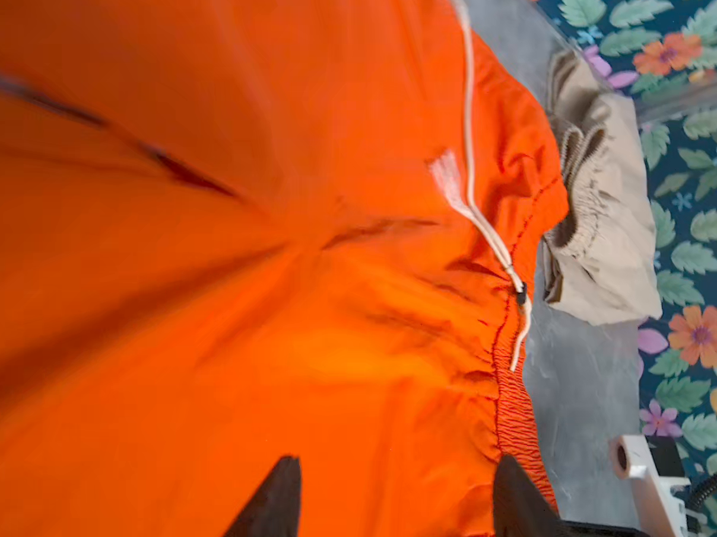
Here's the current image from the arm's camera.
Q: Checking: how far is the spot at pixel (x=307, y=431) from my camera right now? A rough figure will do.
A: ~0.26 m
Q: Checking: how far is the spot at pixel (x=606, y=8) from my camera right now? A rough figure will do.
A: ~0.49 m
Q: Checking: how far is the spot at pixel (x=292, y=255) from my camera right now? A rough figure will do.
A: ~0.26 m
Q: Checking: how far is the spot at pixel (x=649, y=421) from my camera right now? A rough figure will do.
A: ~0.62 m
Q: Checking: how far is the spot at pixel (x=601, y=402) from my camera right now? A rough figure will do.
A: ~0.50 m
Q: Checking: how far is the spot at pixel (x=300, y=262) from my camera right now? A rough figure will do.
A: ~0.26 m
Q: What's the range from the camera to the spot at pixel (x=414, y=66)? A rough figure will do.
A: ~0.34 m
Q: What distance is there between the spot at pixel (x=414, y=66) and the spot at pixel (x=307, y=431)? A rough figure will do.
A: ~0.28 m
